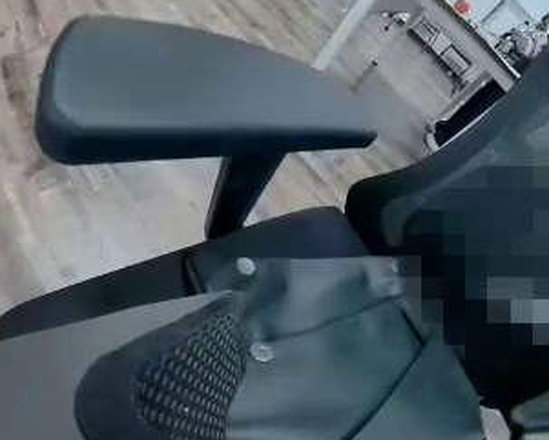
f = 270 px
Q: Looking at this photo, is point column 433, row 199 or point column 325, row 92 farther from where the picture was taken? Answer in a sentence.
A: Of point column 433, row 199 and point column 325, row 92, the more remote from the camera is point column 433, row 199.
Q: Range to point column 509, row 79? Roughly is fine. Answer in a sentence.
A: The distance from the camera to point column 509, row 79 comes out to 68cm.
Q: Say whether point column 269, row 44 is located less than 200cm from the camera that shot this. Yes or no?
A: yes
